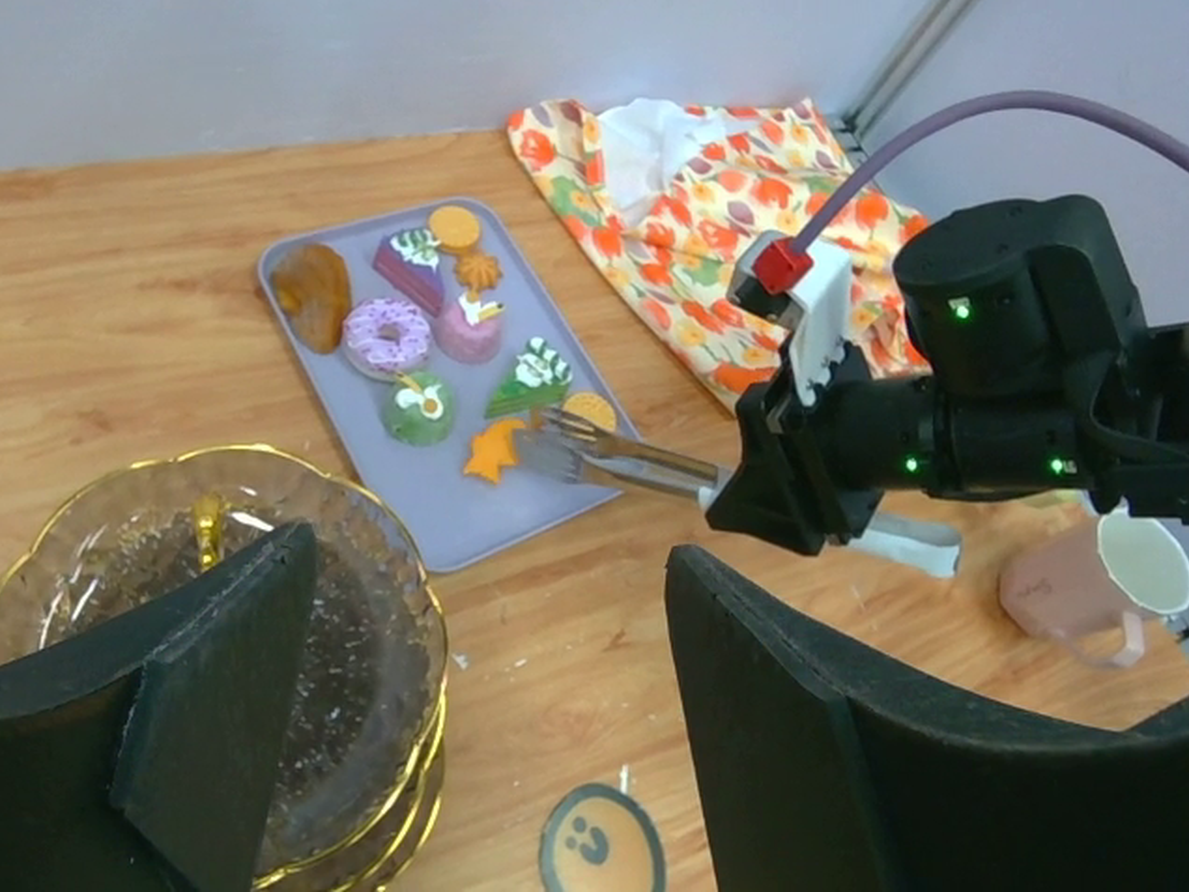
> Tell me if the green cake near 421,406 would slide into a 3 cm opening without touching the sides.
No
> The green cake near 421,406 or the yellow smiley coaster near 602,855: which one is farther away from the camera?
The green cake
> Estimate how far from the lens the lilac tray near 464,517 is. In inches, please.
23.4 in
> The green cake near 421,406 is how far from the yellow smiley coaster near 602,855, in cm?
32.5 cm
